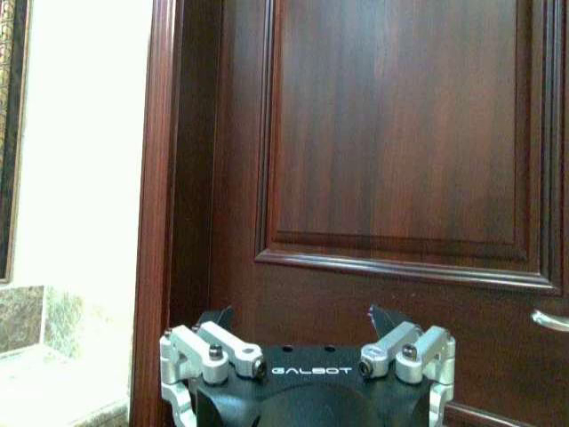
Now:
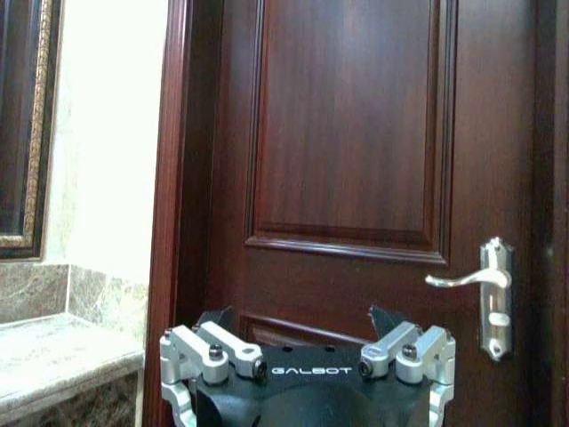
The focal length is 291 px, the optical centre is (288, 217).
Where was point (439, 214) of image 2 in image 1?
[540, 218]
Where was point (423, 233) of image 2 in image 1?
[514, 247]
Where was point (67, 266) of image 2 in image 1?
[41, 287]
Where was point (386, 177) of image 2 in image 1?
[452, 166]
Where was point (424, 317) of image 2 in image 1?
[519, 367]
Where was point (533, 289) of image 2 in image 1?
out of view
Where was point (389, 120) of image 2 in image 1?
[455, 87]
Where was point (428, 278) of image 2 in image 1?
[535, 316]
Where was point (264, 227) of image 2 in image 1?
[280, 238]
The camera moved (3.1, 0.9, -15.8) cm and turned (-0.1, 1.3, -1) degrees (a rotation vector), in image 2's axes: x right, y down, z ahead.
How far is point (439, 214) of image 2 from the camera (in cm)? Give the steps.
Same point in image 1: (540, 218)
Lens distortion: small
With the camera's turn undone = (540, 218) rotated by (0.1, -1.3, 1) degrees = (529, 222)
Shift in x = 529 - 439 = 90 px
Pixels from centre = 529 - 288 = 241 px
Depth = (focal length * move right - pixels from centre * move ahead) / shift = (291 * 3.1 - 241 * (-15.8)) / 90 = (902.1 - (-3807.8)) / 90 = 4709.9 / 90 = 52.3 cm
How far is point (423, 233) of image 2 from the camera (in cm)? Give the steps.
Same point in image 1: (514, 247)
Lens distortion: small, but non-square pixels can throw off triangulation
Estimated depth ~ 53.5 cm
